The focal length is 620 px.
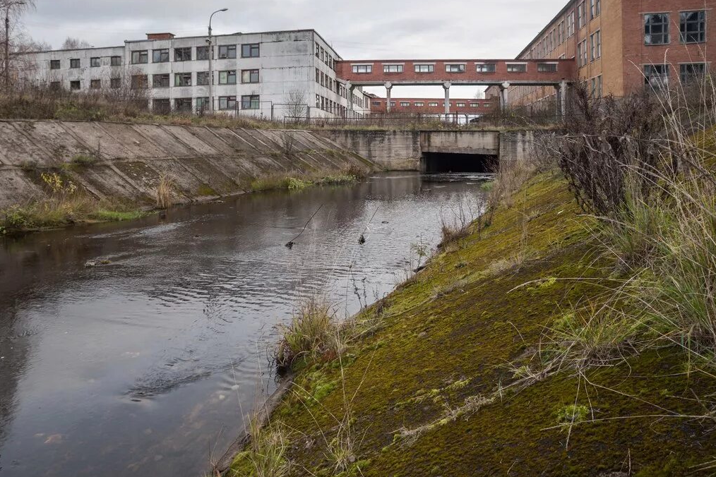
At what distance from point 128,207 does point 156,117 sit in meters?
9.25

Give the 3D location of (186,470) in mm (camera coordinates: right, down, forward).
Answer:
(-1065, 1442, 3776)

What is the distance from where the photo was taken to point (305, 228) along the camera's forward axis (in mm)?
13560

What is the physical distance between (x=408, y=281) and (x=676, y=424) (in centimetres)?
522

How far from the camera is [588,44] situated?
174 ft

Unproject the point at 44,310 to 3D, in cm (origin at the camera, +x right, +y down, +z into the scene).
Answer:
(-384, 88, 738)

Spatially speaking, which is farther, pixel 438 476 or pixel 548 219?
pixel 548 219

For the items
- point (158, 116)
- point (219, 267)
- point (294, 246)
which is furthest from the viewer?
point (158, 116)

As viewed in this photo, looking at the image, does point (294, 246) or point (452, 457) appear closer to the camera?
point (452, 457)

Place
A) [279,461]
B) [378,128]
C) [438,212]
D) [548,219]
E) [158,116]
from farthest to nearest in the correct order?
[378,128] → [158,116] → [438,212] → [548,219] → [279,461]

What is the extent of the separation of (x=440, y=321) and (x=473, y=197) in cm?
1671

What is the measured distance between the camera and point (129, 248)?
11.4 metres

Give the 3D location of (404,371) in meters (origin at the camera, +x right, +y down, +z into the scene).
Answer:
(0.29, 0.84, 3.91)

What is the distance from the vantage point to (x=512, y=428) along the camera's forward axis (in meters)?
2.59

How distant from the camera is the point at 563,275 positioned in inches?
168

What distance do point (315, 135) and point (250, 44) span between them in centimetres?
2904

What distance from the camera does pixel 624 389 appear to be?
2.53 m

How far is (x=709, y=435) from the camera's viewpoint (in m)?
2.11

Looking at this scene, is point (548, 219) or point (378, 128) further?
point (378, 128)

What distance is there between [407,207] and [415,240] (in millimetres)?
6489

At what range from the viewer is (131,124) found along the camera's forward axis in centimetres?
2156

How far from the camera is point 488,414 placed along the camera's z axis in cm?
282

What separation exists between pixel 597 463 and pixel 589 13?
56.9 metres
